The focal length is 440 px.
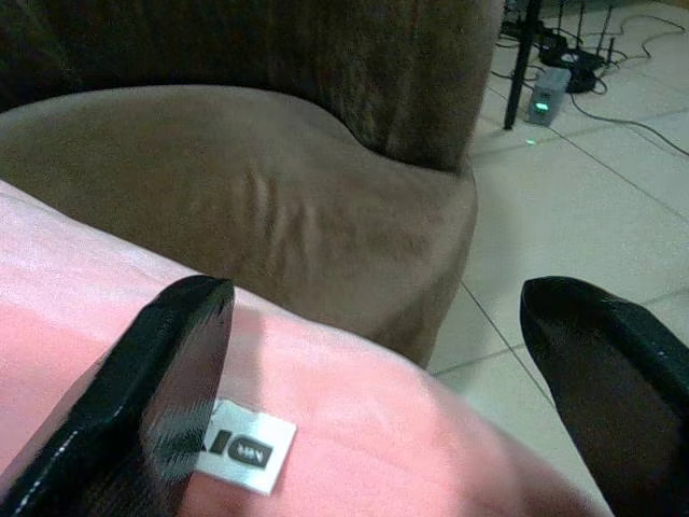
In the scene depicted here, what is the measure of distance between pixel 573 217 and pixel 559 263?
0.167 meters

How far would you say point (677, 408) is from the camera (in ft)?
0.197

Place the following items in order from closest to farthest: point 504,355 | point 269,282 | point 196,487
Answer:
point 196,487
point 269,282
point 504,355

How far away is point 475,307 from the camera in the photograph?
0.822 meters

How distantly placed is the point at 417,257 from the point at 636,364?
1.123 ft

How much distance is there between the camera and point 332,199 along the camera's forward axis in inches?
16.63

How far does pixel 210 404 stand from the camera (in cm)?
8.5

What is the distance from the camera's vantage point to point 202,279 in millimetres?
92

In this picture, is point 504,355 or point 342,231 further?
point 504,355

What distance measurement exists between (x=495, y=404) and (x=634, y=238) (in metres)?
0.526

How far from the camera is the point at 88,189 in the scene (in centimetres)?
40.5

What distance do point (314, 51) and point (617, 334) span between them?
0.556 metres

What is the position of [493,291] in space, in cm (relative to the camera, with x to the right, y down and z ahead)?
(29.4, 7.2, 84.3)

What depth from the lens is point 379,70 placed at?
0.441 m

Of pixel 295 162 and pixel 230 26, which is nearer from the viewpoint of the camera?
pixel 295 162

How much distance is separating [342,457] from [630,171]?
4.181 feet

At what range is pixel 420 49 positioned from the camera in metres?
0.404

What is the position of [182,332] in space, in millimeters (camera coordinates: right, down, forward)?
(-26, 13, 70)

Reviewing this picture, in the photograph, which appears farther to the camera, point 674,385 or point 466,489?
point 466,489

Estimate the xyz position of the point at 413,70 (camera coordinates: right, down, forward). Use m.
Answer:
(0.069, -0.176, 0.417)

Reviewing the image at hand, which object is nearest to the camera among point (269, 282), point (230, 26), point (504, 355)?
point (269, 282)

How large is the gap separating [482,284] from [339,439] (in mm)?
804

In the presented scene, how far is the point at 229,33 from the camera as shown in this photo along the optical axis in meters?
0.616
